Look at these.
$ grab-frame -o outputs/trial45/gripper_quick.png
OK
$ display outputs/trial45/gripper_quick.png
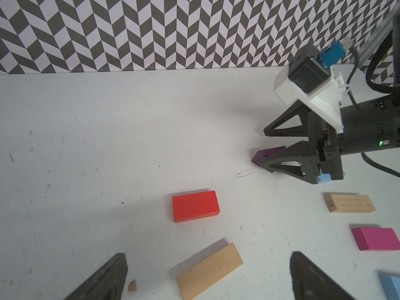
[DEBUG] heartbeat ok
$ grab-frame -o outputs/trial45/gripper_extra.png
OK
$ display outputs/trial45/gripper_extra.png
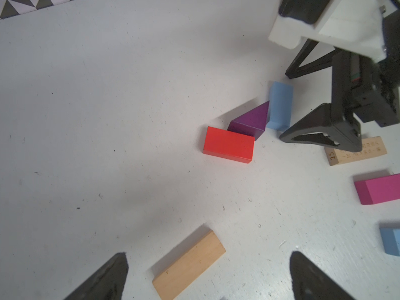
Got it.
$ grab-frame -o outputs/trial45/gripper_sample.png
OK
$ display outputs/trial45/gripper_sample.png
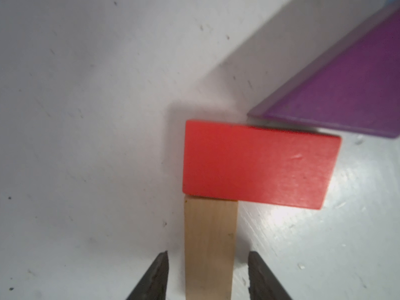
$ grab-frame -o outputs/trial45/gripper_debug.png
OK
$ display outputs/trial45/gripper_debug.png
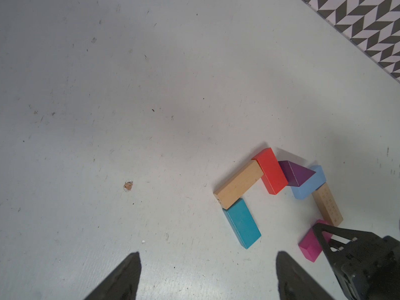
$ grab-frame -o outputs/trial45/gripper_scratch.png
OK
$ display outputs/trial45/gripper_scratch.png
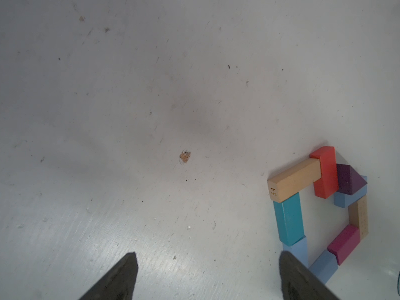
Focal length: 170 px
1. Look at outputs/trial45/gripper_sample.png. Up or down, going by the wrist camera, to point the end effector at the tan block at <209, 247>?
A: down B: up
B
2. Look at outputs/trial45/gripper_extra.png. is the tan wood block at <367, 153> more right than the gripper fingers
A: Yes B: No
A
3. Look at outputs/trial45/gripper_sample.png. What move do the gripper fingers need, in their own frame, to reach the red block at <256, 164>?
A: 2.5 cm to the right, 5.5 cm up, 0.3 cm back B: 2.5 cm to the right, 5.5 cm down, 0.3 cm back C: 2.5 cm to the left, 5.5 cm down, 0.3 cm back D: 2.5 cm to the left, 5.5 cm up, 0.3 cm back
A
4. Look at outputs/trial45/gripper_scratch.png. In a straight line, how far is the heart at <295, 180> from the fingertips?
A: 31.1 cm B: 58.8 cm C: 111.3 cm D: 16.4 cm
D
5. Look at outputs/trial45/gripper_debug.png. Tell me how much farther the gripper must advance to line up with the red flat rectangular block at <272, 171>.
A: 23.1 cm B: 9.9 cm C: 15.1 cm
C
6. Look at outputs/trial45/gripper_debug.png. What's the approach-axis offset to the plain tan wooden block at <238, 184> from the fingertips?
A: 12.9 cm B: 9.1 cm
A
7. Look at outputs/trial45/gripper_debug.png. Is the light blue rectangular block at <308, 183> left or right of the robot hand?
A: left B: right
B
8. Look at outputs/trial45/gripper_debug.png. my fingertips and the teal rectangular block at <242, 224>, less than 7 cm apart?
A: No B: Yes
A
